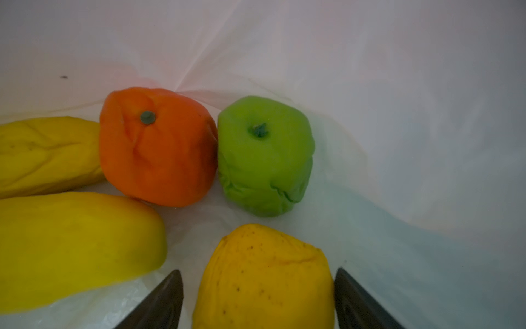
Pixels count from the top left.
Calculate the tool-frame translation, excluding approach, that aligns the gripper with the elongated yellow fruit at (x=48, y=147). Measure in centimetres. 12.3 centimetres to the left; 5.2 centimetres up
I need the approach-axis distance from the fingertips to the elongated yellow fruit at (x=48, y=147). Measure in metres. 0.044 metres
